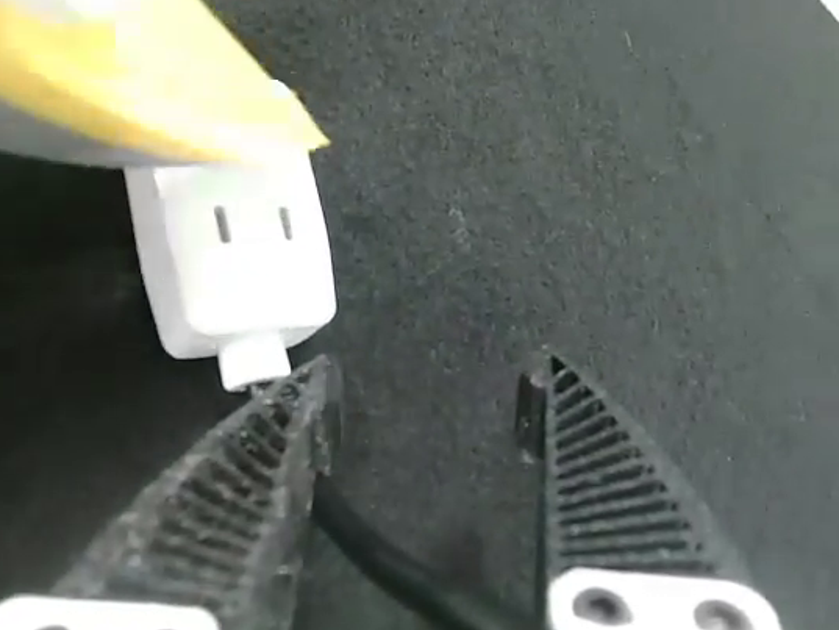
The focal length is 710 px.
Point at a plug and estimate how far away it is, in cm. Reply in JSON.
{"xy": [230, 235], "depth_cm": 12.0}
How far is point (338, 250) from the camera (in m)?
0.16
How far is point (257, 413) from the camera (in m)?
0.11
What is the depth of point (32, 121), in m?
0.07
